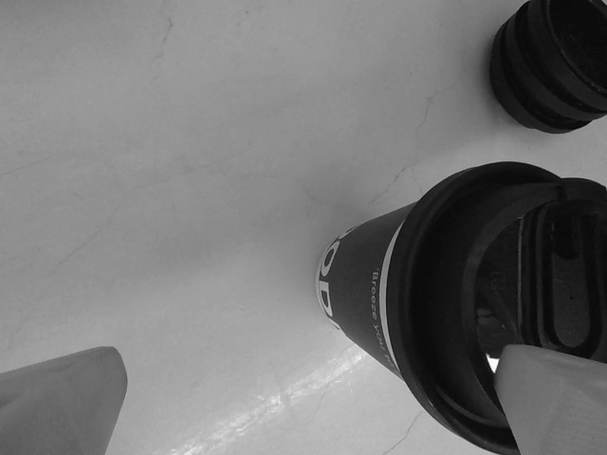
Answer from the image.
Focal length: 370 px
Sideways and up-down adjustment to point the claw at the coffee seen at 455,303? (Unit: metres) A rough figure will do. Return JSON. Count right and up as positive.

{"right_m": 0.04, "up_m": 0.01}

